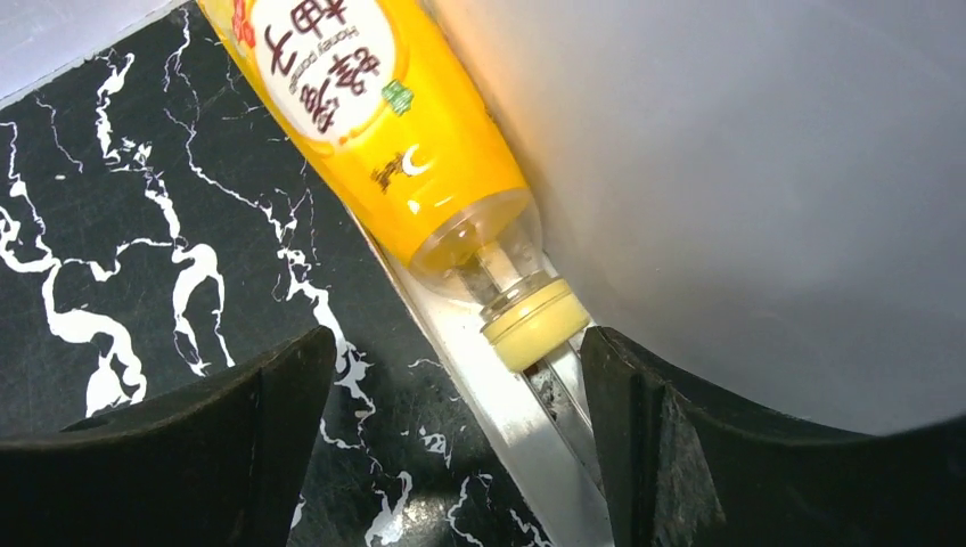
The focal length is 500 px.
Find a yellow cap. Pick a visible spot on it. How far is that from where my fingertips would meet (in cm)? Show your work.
Where the fingertips would meet: at (456, 335), depth ≈ 14.9 cm
Yellow cap: at (548, 318), depth ≈ 13.8 cm
Ahead = object depth - fingertip depth = 13.8 - 14.9 = -1.1 cm
Right of the fingertips ≈ 2.6 cm
Down from the fingertips ≈ -0.6 cm
Total distance = sqrt(ahead^2 + right^2 + down^2) = sqrt((-1.1)^2 + 2.6^2 + (-0.6)^2) = 2.9 cm
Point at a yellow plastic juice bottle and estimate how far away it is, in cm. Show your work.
Pixel: (350, 67)
Edges: (342, 200), (480, 99)
Apparent span = sqrt((480 - 342)^2 + (200 - 99)^2) = 171 px
Actual span ≈ 5.3 cm
Depth = focal length * actual span / apparent span = 500 * 5.3 / 171 = 15.5 cm
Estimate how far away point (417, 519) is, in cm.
14.3
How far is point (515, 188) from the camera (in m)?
0.148
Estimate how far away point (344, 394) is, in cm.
15.6
